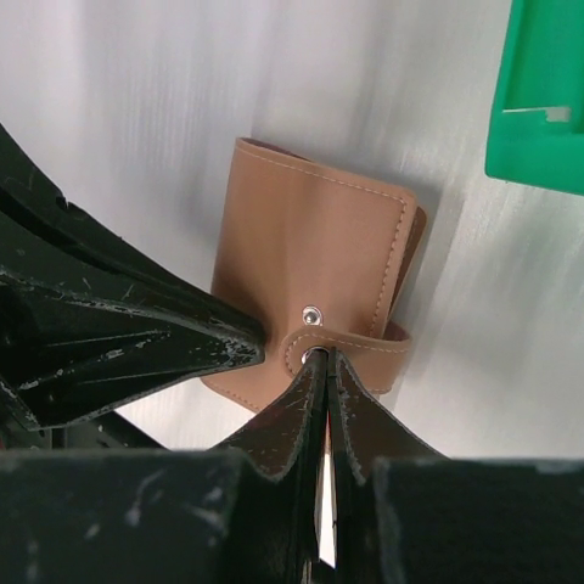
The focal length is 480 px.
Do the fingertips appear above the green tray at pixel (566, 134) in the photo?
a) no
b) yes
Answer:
a
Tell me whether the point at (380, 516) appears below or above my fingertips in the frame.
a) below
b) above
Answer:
a
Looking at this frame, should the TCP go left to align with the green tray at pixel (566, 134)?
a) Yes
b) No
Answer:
b
